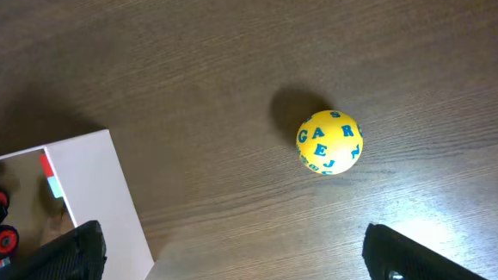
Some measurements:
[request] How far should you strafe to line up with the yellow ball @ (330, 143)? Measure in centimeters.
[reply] Right by 8.6 cm
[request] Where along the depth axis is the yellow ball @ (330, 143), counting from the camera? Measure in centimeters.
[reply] Roughly 26.1 cm
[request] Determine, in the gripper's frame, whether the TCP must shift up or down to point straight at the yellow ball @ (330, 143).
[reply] Down
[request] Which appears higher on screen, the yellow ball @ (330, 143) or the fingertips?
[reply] The yellow ball @ (330, 143)
